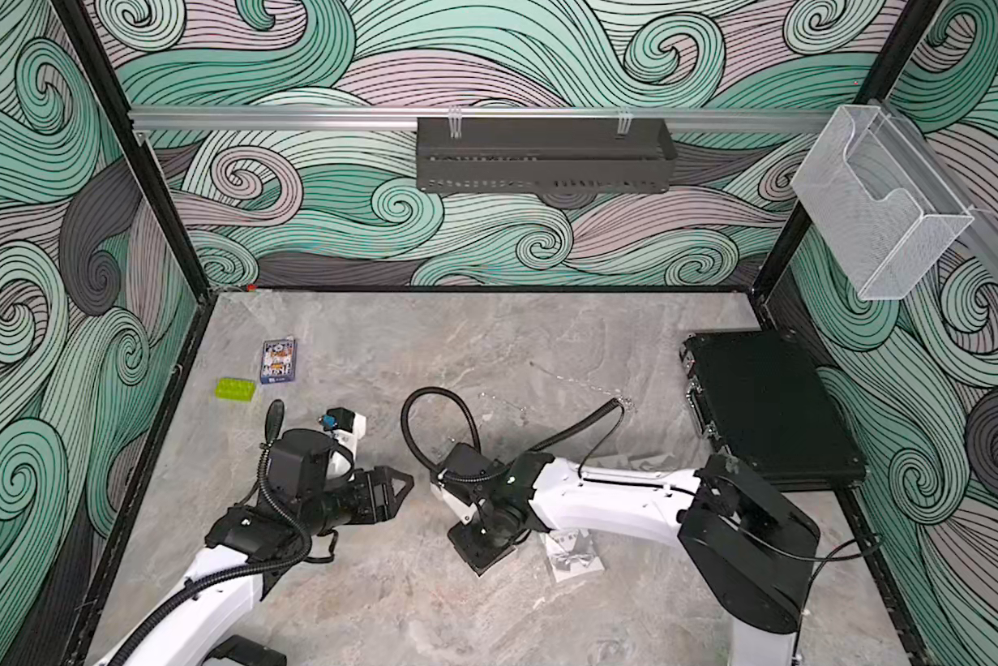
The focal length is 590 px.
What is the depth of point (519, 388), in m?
1.081
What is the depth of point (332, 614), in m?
0.825
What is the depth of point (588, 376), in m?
1.091
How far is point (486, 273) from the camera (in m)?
1.263
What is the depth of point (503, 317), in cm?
120.2
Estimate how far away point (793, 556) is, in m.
0.436
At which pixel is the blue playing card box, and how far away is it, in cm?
(279, 356), 110.4 cm
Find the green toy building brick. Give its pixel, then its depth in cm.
(240, 391), 105.5 cm
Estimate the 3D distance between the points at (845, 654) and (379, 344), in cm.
87.3
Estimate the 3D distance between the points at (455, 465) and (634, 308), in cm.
65.1
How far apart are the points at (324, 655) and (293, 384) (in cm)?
46.7
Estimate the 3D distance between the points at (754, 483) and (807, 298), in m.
0.784
